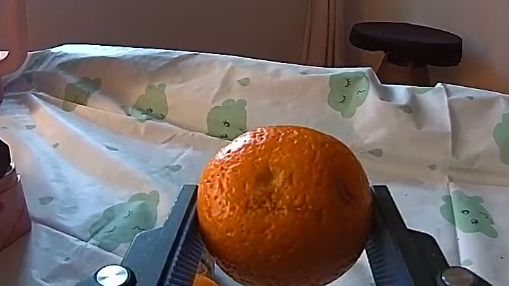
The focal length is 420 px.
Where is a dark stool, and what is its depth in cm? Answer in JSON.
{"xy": [411, 48], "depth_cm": 195.0}
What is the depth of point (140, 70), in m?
0.470
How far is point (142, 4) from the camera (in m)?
1.500
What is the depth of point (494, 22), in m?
2.187
